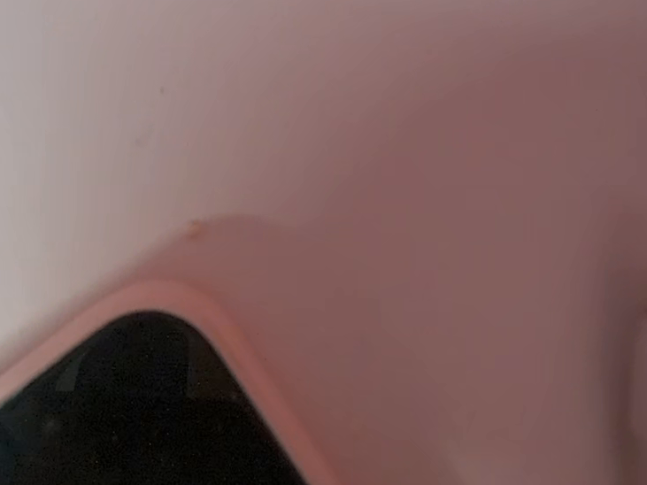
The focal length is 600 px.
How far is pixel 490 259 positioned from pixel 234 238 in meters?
0.04

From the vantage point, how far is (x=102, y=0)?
91mm

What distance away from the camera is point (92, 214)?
0.303 feet

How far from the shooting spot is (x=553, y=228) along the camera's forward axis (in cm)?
10.5

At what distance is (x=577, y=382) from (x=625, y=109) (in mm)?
41

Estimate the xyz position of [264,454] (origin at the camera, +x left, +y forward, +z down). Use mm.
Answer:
(9, 88, 30)

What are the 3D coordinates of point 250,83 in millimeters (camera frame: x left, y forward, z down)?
(12, 96, -23)

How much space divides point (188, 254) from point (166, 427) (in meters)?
0.03

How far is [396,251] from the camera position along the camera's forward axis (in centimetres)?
10.1

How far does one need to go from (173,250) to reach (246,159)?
0.02 m

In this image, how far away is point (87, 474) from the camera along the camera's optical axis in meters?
0.08

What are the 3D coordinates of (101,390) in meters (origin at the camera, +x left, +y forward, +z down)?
(0.033, 0.083, 0.020)

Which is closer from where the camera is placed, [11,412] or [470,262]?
[11,412]

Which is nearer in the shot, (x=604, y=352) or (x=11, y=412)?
(x=11, y=412)

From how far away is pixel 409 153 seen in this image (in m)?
0.10

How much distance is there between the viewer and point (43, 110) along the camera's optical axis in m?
0.09

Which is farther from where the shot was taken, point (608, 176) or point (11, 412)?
point (608, 176)

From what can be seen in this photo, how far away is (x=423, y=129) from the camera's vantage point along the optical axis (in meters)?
0.10

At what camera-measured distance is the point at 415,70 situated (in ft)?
0.33

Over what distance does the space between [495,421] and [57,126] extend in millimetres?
85
